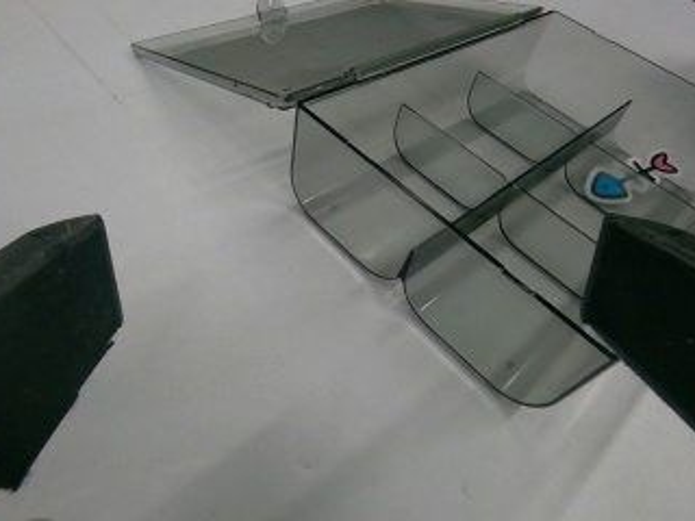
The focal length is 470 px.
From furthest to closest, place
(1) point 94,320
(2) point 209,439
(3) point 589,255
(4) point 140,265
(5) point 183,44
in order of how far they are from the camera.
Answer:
(5) point 183,44 → (3) point 589,255 → (4) point 140,265 → (2) point 209,439 → (1) point 94,320

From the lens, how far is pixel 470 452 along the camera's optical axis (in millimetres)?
145

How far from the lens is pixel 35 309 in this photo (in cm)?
6.0

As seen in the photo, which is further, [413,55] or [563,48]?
[563,48]

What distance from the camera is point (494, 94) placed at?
25.0 centimetres

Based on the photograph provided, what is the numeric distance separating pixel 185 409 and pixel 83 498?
0.106ft

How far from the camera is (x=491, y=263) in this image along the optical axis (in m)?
0.13

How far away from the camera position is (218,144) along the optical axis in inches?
8.21

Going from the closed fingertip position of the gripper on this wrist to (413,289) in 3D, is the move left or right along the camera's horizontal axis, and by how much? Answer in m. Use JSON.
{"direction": "right", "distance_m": 0.023}

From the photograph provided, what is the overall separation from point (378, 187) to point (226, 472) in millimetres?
95

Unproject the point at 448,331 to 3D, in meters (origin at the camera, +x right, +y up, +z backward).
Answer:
(0.035, -0.024, -0.164)

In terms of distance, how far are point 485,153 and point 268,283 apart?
13.9 cm

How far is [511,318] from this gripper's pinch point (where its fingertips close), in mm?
60

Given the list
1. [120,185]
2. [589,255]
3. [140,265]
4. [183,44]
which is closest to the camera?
[140,265]

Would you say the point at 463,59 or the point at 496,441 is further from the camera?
the point at 463,59

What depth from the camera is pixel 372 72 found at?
184mm

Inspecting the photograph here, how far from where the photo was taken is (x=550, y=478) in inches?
5.69

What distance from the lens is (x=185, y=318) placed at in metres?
0.15

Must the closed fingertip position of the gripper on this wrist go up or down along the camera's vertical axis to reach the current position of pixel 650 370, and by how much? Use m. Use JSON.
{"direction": "down", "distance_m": 0.022}

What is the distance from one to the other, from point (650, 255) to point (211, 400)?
116 mm

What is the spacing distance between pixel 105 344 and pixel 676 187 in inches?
11.09

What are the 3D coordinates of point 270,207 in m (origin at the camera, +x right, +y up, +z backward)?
(-0.032, 0.022, -0.191)

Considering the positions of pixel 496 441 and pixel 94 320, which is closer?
pixel 94 320

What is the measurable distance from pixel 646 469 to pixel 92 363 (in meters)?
0.17

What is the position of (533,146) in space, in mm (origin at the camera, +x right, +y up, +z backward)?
(98, 61, -254)

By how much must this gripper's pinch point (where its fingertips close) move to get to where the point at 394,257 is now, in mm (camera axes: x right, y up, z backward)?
(16, -3, -59)

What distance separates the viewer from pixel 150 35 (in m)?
0.25
